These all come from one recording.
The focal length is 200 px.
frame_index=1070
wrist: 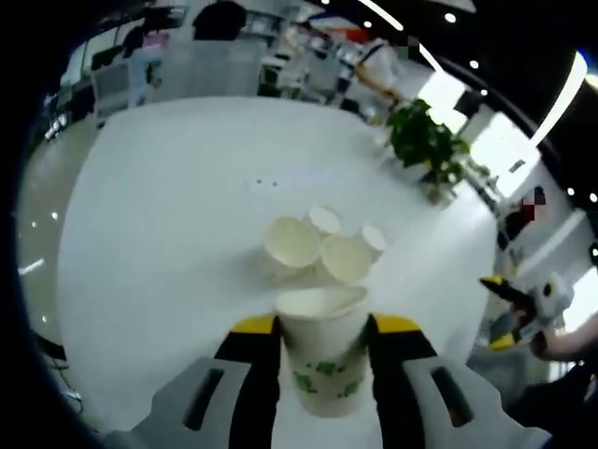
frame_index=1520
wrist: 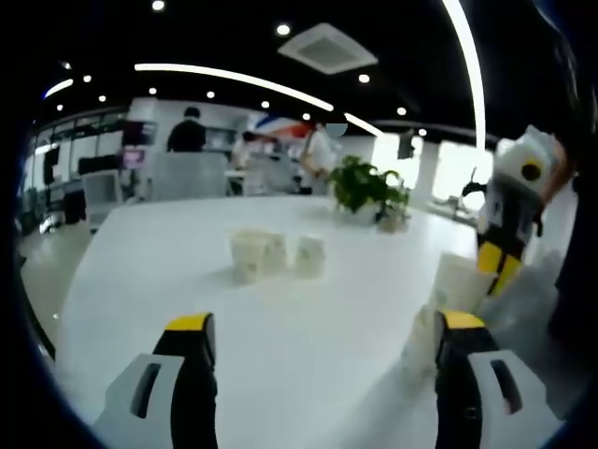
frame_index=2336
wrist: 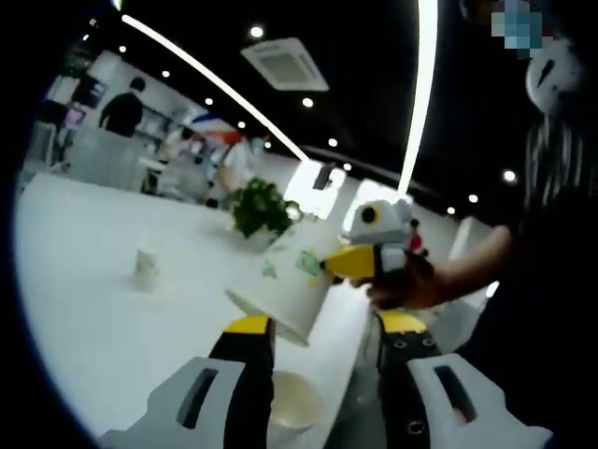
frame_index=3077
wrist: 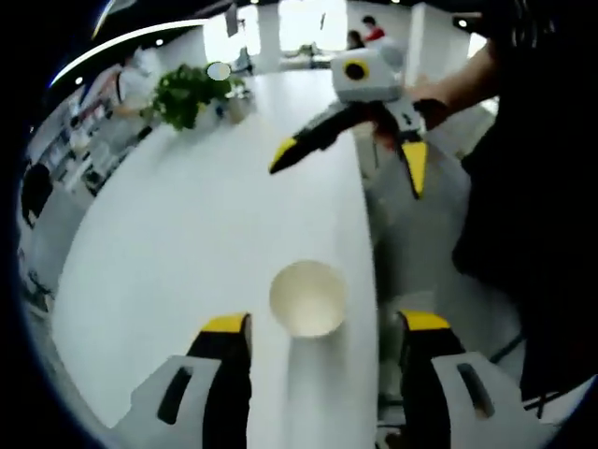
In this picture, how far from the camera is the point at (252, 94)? 64.4 centimeters
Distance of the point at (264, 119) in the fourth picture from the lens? 63.8 centimeters
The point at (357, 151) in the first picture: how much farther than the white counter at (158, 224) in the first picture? 45.8 centimeters
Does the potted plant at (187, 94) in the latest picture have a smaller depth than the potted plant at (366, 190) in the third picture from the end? yes
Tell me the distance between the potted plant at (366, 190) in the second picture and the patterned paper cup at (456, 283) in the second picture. 71.4 centimeters
